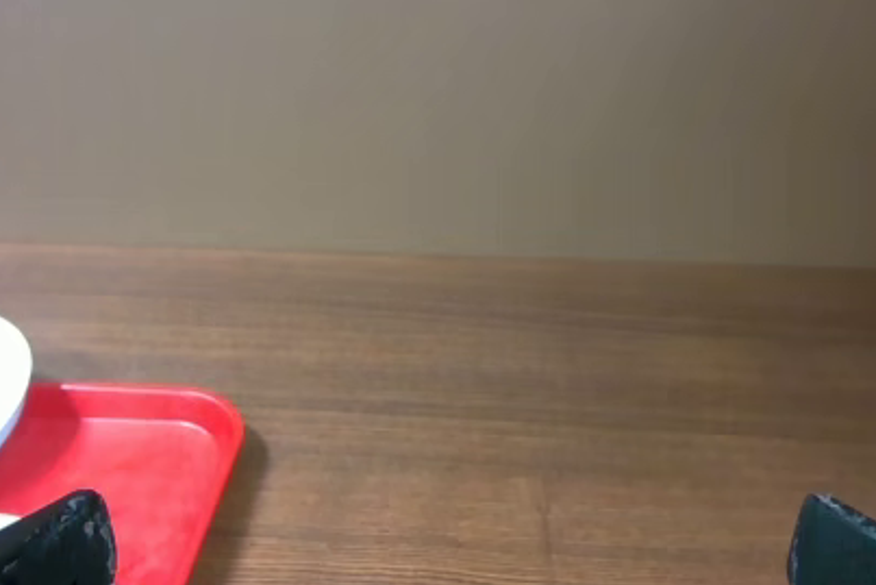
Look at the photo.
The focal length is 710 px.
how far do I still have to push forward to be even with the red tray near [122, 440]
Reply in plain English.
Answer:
I'd say 0.235 m.
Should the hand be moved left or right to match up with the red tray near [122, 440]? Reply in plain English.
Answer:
Pretty sure it's left.
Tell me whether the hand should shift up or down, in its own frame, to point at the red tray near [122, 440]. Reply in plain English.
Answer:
Shift down.
